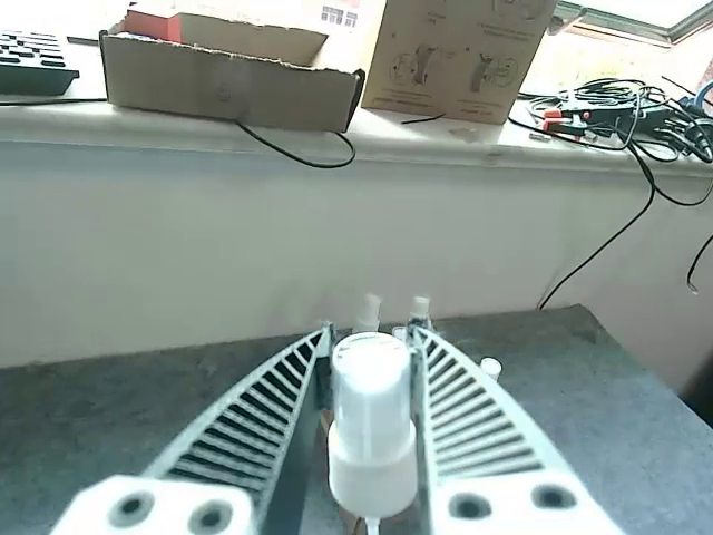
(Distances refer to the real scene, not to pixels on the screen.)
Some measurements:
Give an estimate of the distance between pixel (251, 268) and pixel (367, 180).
My estimate is 6.1 inches.

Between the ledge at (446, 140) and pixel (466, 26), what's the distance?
4.4 inches or so.

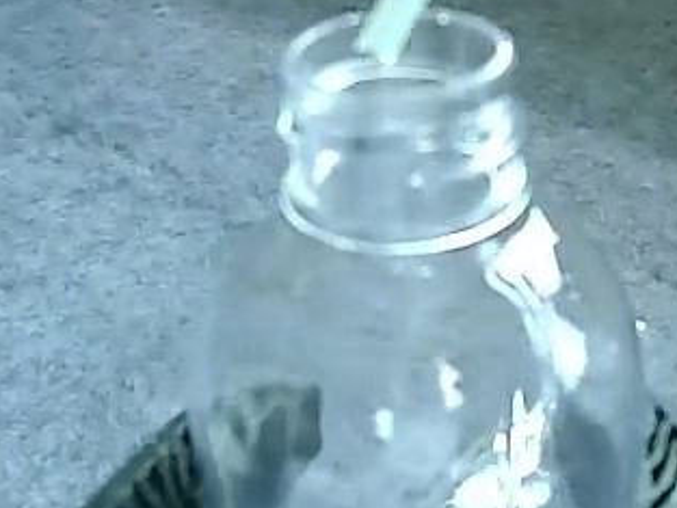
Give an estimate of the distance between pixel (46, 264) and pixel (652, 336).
My estimate is 7.2 inches.

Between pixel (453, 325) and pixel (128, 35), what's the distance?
14.2 inches or so.

